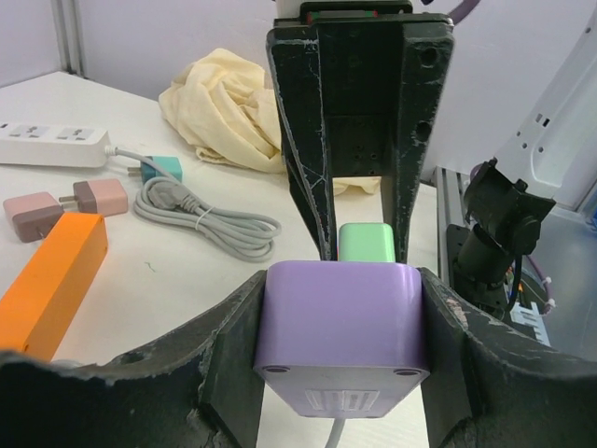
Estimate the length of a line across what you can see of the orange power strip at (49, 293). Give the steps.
Actual span ≈ 5.2 cm
Endpoints: (21, 272), (75, 312)
Span in the image = √((75 - 21)² + (312 - 272)²) = 67 px
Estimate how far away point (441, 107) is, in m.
0.725
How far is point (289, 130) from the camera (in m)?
0.179
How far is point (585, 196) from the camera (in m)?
0.755
